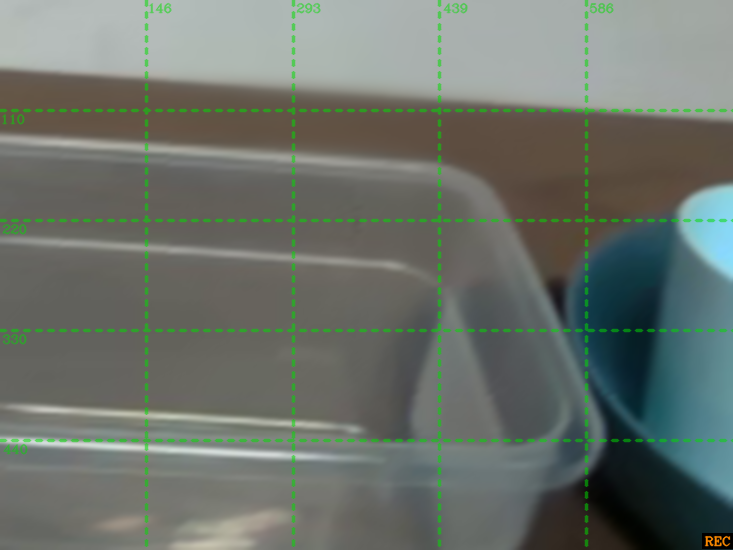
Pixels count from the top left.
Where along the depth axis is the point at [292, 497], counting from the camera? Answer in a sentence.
The distance between the camera and the point at [292, 497] comes out to 22.5 cm.

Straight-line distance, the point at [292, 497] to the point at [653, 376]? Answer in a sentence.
The point at [292, 497] and the point at [653, 376] are 17.0 cm apart.

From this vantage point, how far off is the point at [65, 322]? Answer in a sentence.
From the look of it, the point at [65, 322] is 33.9 cm from the camera.

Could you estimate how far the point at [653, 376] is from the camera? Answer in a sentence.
The range from the camera to the point at [653, 376] is 36.0 cm.

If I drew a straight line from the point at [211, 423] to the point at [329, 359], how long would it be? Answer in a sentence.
A string stretched from the point at [211, 423] to the point at [329, 359] would measure 4.6 cm.

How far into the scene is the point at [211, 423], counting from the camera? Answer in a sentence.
The range from the camera to the point at [211, 423] is 36.5 cm.

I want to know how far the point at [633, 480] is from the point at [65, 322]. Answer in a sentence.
From the point at [633, 480] to the point at [65, 322] it is 17.6 cm.

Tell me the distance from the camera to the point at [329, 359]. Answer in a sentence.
Relative to the camera, the point at [329, 359] sits at a depth of 35.9 cm.

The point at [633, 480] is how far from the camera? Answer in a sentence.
From the lens, the point at [633, 480] is about 33.3 cm away.

